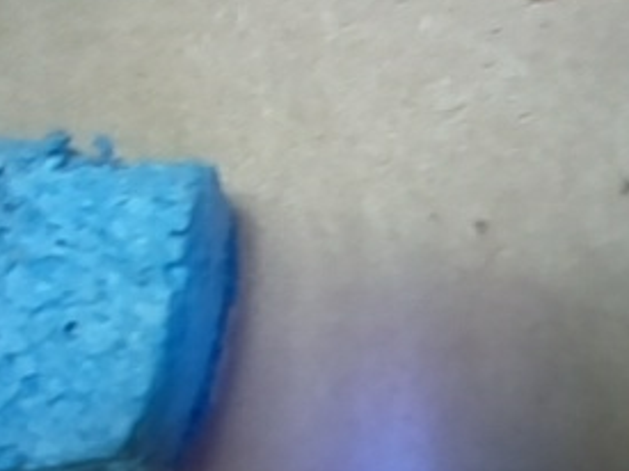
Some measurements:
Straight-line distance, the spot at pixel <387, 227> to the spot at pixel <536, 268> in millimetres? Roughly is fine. Best guess: 14 mm.
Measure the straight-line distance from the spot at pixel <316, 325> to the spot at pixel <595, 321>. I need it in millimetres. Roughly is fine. Around 26 mm, point to point.
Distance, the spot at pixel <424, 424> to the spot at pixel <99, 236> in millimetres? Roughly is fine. They're about 34 mm apart.
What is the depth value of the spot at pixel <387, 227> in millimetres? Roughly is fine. It's 72 mm away.
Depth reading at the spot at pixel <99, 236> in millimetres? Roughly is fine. It's 62 mm away.
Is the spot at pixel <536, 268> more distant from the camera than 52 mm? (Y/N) Y
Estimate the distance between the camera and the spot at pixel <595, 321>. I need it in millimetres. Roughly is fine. Roughly 69 mm from the viewpoint.
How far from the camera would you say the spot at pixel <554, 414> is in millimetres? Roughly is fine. About 69 mm from the camera.
